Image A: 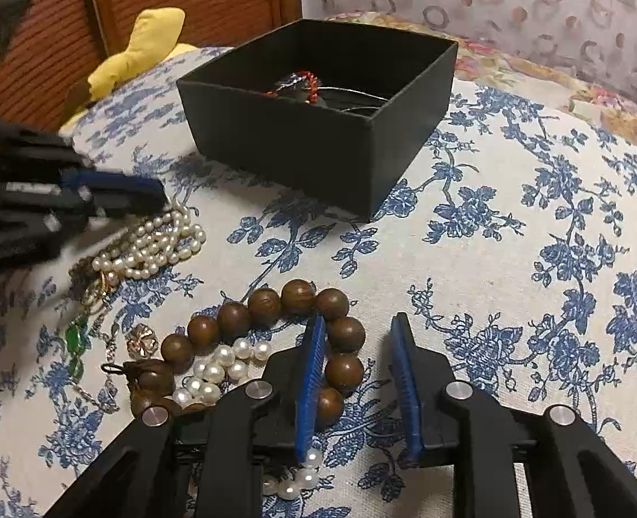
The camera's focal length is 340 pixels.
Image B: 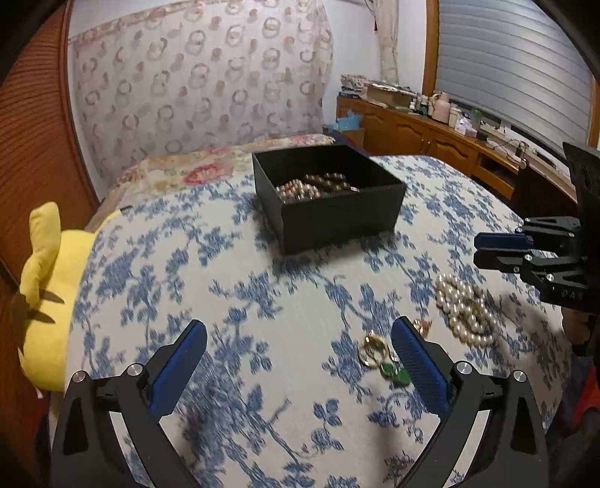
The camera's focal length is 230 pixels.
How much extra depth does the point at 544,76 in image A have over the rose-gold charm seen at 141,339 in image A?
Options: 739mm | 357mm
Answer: 739mm
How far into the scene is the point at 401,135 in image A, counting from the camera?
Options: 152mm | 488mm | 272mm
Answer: 152mm
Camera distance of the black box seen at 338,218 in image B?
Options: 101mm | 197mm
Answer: 197mm
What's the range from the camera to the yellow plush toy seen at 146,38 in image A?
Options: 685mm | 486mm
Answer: 486mm
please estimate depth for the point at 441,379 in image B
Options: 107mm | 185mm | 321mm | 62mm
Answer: 62mm
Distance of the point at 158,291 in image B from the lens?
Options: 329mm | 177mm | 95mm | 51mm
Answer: 177mm
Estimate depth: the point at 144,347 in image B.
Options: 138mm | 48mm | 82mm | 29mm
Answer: 138mm
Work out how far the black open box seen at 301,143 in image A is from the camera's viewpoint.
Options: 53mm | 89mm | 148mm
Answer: 148mm
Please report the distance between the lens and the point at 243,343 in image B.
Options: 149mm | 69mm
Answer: 149mm
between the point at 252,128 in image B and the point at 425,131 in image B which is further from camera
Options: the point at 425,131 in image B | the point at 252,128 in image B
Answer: the point at 252,128 in image B
